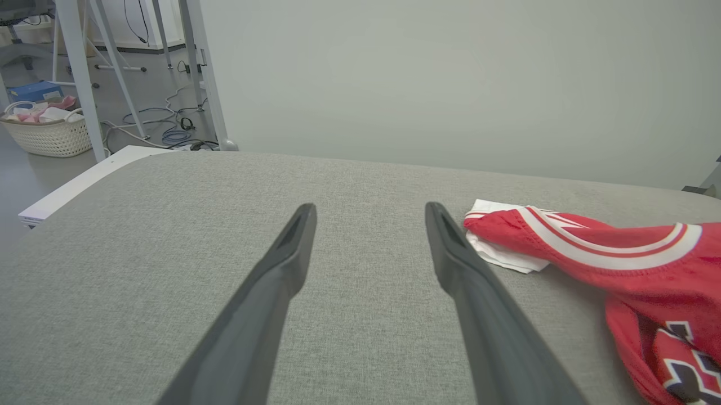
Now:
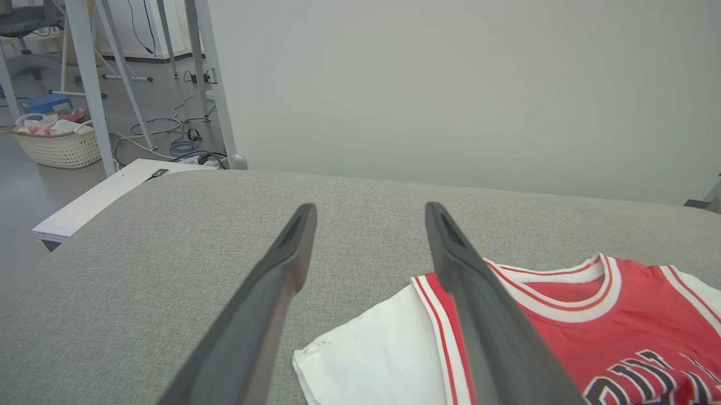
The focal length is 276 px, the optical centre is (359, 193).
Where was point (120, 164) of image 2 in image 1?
[111, 152]
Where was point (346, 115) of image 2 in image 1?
[339, 98]
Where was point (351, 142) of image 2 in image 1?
[344, 126]
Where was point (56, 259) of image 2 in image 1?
[33, 235]
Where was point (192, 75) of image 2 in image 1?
[186, 65]
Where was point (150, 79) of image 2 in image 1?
[143, 69]
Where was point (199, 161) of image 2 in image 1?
[192, 149]
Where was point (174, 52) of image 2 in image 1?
[168, 42]
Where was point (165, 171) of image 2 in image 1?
[153, 155]
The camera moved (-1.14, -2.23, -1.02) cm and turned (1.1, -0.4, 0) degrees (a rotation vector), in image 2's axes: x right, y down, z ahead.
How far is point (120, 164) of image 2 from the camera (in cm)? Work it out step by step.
In image 1: (111, 152)
Lens distortion: too large to triangulate
Estimated depth ≈ 107.8 cm
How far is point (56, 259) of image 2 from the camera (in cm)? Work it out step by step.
In image 1: (33, 235)
Lens distortion: too large to triangulate
Estimated depth ≈ 28.1 cm
